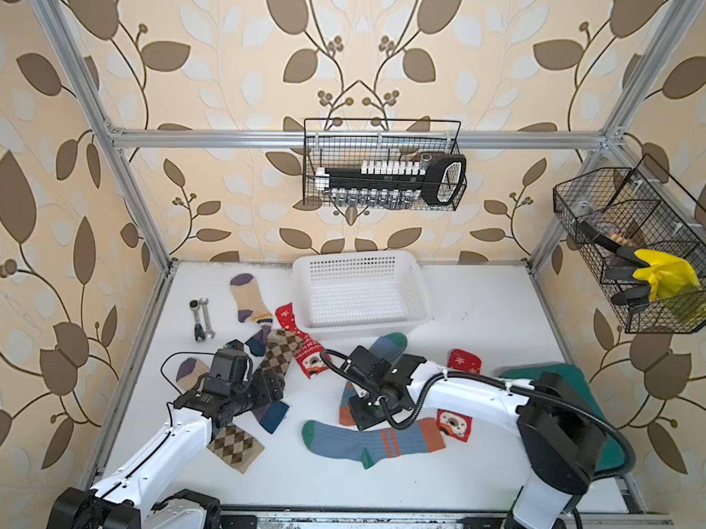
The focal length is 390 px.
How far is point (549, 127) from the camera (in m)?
0.932
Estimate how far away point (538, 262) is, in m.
1.230
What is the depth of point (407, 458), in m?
0.839
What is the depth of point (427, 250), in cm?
122.9
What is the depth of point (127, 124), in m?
0.931
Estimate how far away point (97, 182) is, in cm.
93.1
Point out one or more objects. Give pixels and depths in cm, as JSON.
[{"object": "yellow rubber glove", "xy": [670, 275], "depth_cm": 69.8}, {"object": "white plastic basket", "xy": [336, 295], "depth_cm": 115.2}, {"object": "black tool in basket", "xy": [637, 297], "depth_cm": 65.2}, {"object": "green handled ratchet wrench", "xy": [200, 334], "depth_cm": 104.9}, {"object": "black socket set holder", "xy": [440, 178], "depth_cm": 85.3}, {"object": "silver wrench", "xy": [203, 302], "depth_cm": 113.0}]
